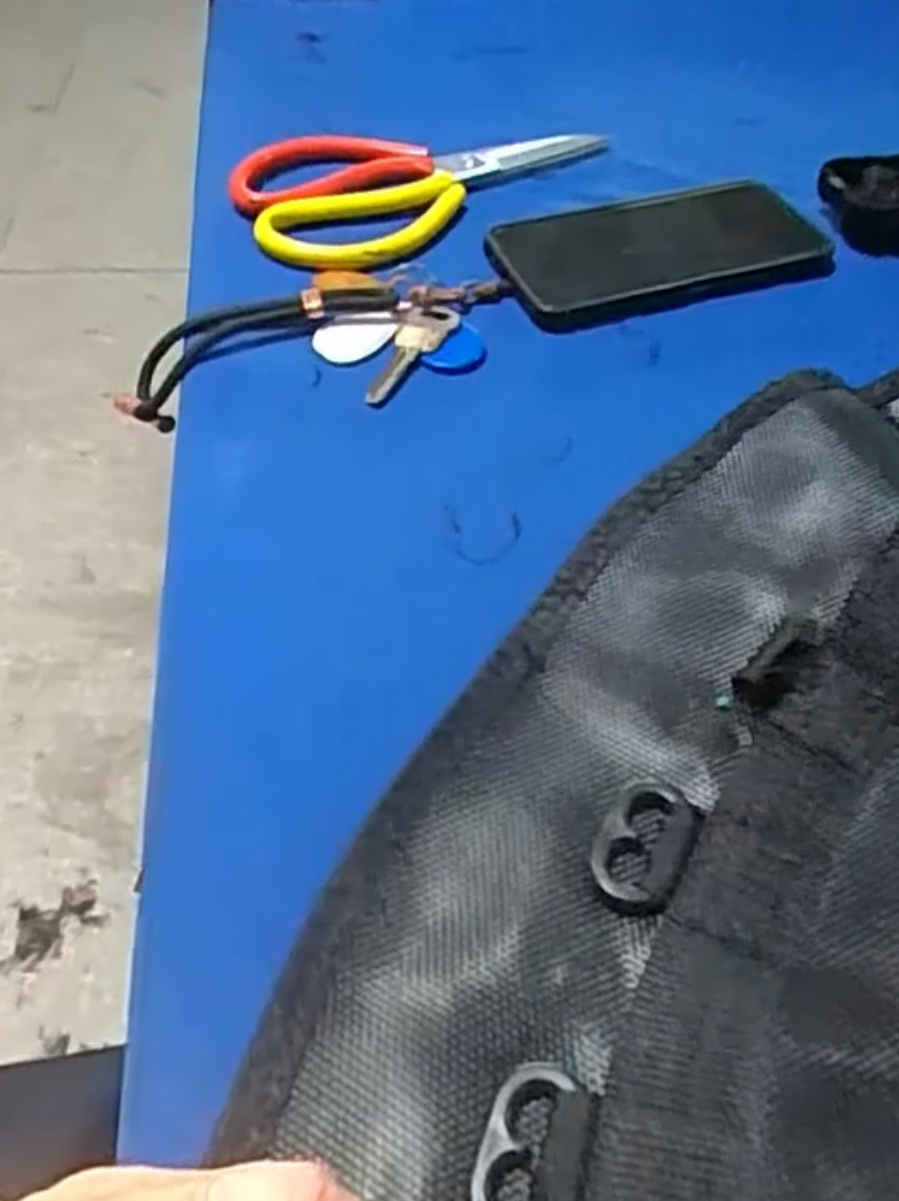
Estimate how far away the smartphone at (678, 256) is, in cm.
49.9
